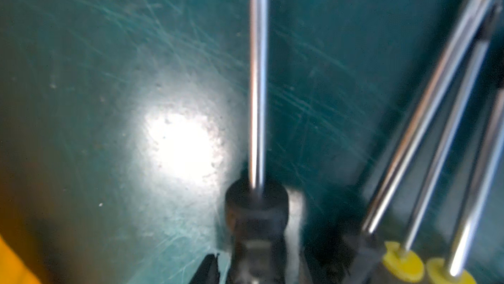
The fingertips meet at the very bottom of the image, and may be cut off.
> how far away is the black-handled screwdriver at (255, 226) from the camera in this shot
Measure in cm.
7.4
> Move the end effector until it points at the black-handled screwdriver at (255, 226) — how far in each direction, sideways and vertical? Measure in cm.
right by 0.1 and up by 3.2
